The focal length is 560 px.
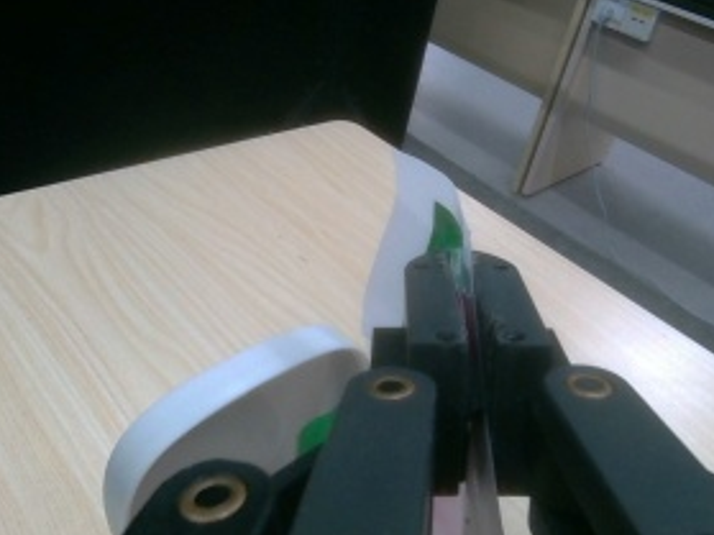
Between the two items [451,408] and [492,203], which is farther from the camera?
[492,203]

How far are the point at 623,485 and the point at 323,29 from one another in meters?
1.266

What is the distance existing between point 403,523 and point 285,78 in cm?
122.6

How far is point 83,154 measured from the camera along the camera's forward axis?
3.153 feet

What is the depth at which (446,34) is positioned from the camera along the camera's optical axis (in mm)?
1892

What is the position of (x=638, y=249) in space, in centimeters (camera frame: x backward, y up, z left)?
(-172.3, 5.8, -91.0)

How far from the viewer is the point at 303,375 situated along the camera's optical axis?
14.1cm

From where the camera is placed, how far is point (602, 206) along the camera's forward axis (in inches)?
74.63

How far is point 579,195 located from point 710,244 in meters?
0.469

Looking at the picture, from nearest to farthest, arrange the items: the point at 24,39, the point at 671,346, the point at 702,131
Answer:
the point at 671,346
the point at 24,39
the point at 702,131

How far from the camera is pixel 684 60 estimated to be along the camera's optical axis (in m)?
1.343

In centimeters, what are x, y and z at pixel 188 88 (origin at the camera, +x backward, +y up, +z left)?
(-103.7, 32.8, 30.5)

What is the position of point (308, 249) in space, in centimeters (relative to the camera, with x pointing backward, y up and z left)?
(-45.5, 1.5, 3.8)

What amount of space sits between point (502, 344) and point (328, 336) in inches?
2.96

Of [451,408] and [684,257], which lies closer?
[451,408]

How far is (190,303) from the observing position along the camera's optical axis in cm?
39.4

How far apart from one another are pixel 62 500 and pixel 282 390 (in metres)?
0.209

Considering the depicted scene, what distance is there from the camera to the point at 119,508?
124mm

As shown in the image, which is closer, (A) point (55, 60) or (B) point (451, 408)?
(B) point (451, 408)

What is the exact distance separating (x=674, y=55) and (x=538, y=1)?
424 millimetres

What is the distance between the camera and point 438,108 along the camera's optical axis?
231.4 cm

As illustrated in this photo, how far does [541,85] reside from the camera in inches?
65.36

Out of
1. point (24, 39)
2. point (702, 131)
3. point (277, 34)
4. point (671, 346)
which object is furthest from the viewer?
point (702, 131)
